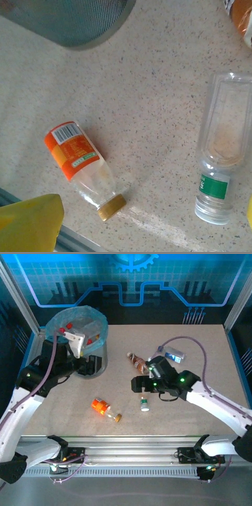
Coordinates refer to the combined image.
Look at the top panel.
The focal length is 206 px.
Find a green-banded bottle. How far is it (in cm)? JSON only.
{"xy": [221, 157], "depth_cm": 21.1}
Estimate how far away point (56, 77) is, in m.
0.390
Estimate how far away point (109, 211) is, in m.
0.270
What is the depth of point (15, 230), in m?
0.063
